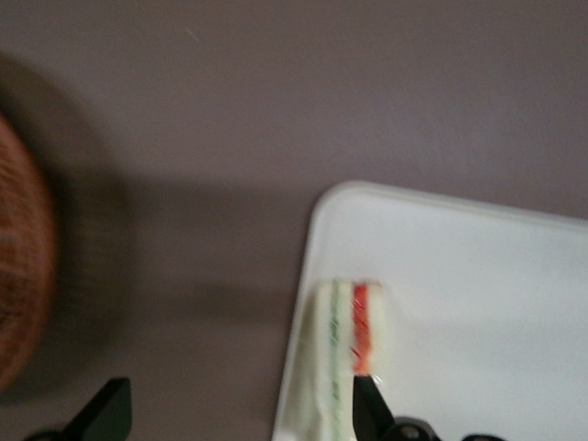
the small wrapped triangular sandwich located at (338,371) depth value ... 11.0 inches.
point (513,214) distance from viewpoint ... 11.6 inches.
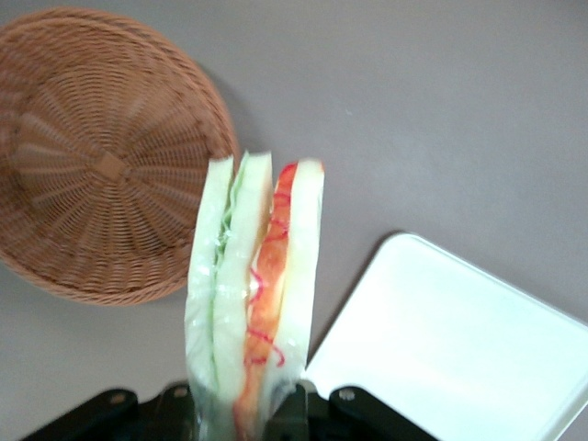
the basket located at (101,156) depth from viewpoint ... 15.4 inches.
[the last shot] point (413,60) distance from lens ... 15.3 inches.
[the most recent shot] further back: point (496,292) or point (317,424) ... Point (496,292).
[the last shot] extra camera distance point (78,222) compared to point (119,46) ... 2.5 inches.
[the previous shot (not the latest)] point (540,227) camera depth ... 11.6 inches.
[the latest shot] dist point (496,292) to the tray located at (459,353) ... 3.7 inches.
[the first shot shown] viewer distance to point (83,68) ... 11.6 inches.
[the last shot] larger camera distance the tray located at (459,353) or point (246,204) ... The tray located at (459,353).
